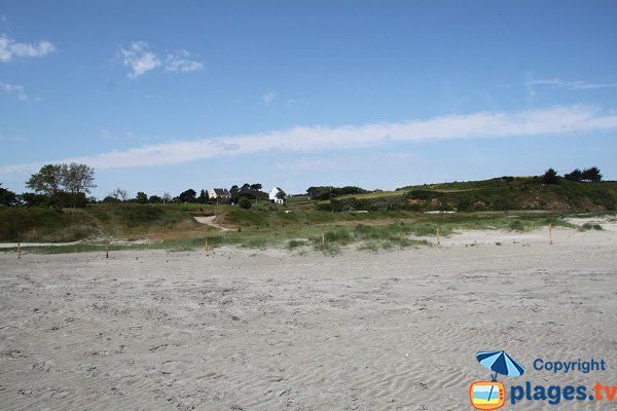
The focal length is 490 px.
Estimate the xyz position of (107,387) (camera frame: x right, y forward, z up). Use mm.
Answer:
(-2941, 7098, -2670)

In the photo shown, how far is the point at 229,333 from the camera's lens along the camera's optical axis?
10180mm

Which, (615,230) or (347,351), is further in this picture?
(615,230)

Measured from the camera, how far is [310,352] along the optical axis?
8.57 metres

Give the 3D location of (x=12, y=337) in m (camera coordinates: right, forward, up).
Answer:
(-5.97, 9.80, -2.67)

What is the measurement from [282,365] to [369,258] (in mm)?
17894

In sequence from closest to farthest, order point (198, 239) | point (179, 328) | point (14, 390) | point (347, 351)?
point (14, 390) → point (347, 351) → point (179, 328) → point (198, 239)

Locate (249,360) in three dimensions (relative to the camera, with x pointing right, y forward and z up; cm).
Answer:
(-101, 830, -265)

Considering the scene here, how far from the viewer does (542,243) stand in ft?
103

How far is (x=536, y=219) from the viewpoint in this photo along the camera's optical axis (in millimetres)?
58688

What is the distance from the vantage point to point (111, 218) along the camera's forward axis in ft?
193

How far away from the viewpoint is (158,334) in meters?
10.1

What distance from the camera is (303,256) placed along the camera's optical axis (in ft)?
90.4

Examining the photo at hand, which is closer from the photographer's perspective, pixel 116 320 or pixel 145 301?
pixel 116 320

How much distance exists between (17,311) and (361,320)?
28.0 feet

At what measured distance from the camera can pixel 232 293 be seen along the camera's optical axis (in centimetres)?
1502

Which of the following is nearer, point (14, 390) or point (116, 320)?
point (14, 390)

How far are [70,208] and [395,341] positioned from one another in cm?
6540

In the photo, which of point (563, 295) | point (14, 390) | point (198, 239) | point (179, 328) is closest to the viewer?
point (14, 390)

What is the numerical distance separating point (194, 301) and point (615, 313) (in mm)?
10369

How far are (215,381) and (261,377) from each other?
0.69 m

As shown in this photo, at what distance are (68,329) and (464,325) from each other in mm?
8420

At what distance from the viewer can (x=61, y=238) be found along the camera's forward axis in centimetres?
4841
